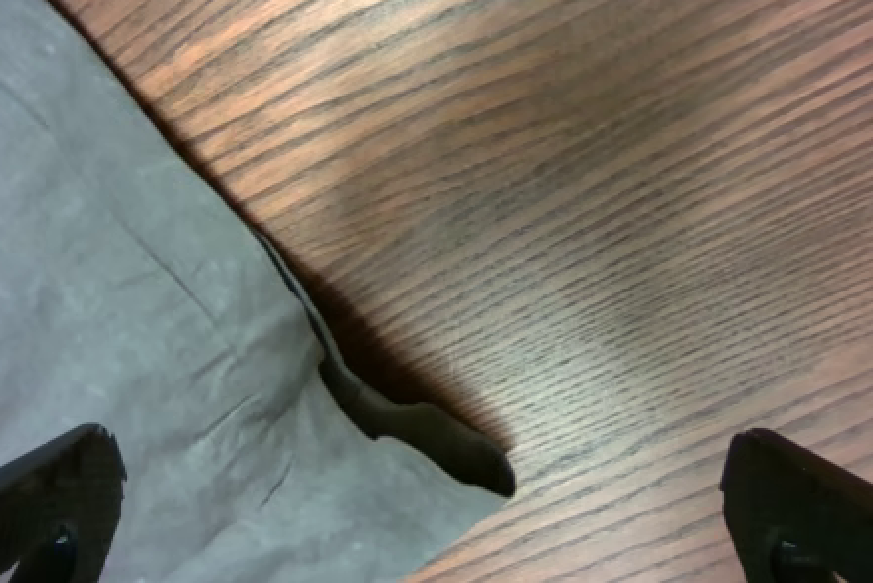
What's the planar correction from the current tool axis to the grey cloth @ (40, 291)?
126 millimeters left, 36 millimeters down

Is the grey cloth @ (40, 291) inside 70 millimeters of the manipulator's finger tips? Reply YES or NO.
NO

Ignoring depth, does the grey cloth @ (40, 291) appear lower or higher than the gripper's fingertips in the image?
higher

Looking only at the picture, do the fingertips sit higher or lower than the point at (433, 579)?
higher

